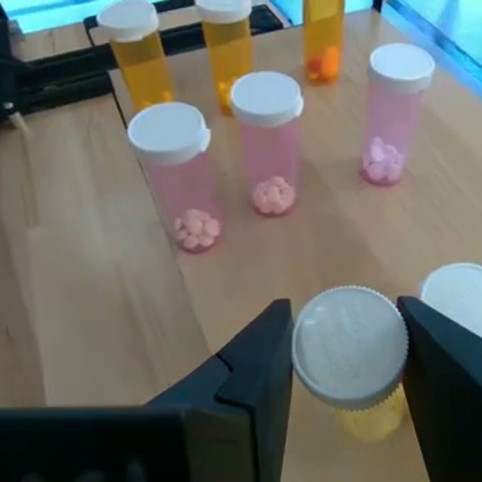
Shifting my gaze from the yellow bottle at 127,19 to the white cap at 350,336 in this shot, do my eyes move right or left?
right
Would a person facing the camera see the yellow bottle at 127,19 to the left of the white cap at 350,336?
no
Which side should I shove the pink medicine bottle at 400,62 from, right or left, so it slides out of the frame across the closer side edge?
left
